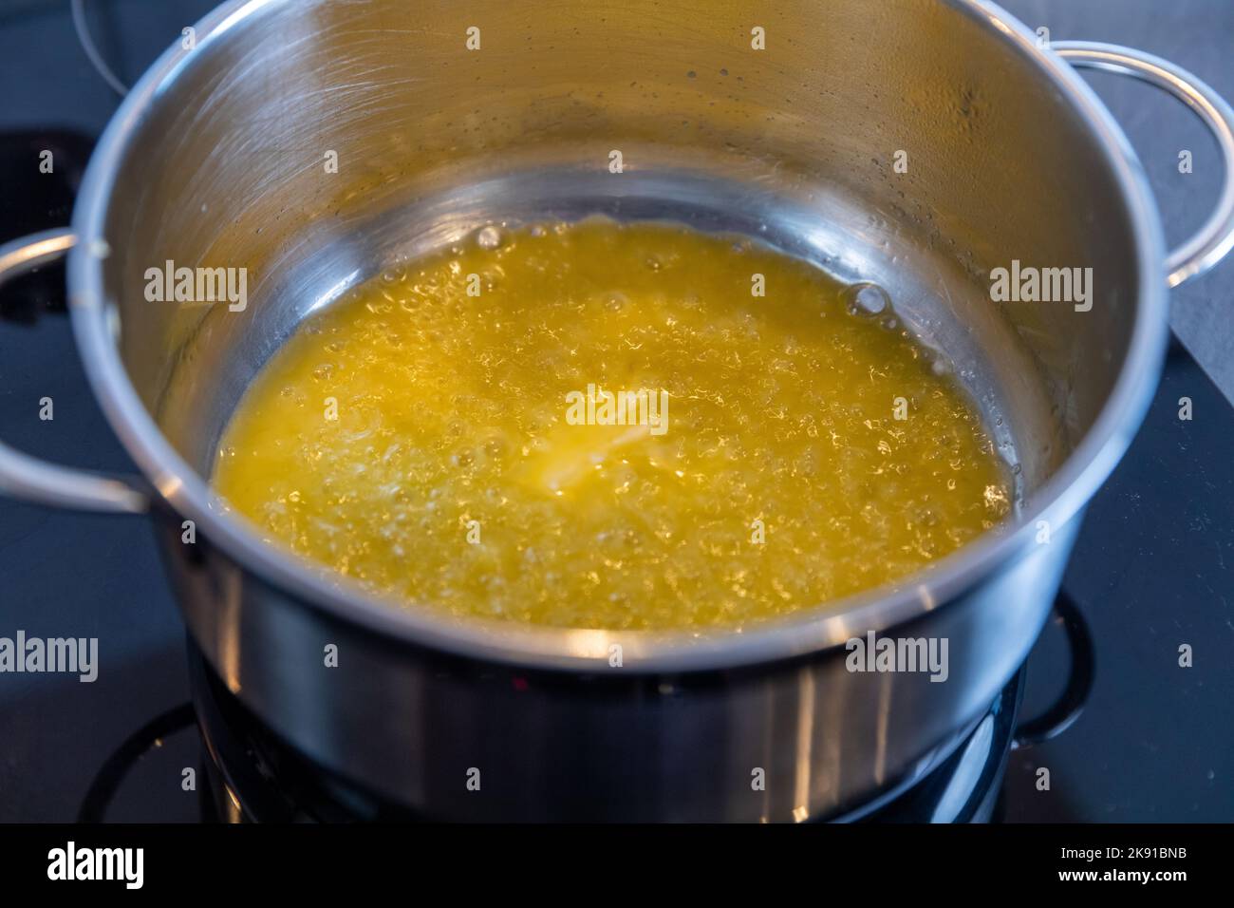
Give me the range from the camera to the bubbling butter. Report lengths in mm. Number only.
465
